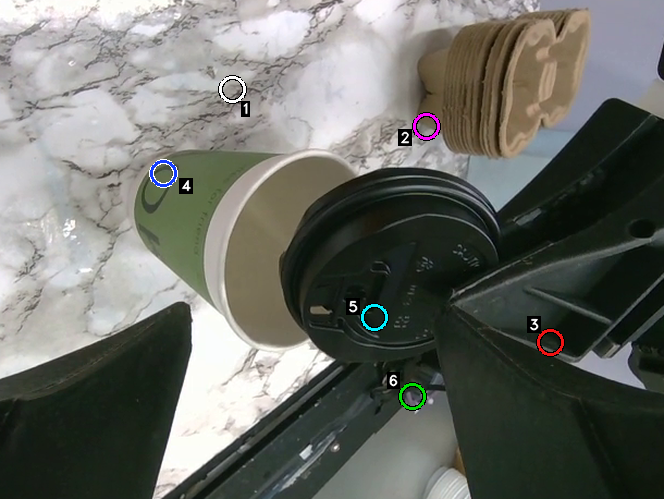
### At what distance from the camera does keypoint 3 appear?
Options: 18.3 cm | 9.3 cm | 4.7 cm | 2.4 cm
18.3 cm

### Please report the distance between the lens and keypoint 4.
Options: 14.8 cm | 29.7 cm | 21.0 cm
21.0 cm

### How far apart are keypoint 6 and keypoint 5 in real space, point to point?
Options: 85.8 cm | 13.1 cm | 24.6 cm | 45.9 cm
45.9 cm

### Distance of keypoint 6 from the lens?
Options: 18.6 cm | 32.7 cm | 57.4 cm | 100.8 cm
57.4 cm

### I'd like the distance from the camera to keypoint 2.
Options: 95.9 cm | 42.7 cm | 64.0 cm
42.7 cm

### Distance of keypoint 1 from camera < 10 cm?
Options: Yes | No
No

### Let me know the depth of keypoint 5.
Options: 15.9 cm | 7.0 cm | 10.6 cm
15.9 cm

